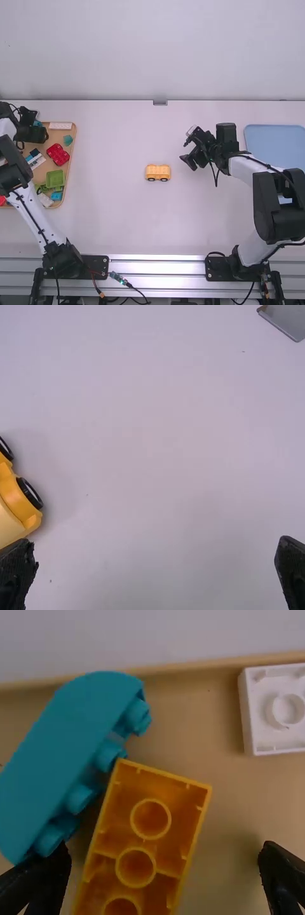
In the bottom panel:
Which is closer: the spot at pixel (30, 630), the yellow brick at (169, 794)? The yellow brick at (169, 794)
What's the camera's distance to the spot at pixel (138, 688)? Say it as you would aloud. Eight centimetres
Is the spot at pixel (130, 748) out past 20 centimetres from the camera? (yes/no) No
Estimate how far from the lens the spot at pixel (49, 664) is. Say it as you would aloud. Eleven centimetres
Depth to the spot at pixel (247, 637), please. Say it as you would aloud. Ten centimetres
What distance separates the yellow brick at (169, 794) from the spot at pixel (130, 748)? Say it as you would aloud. Three centimetres
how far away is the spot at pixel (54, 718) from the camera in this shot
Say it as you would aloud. Eight centimetres
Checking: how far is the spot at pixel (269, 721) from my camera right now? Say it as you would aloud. Nine centimetres
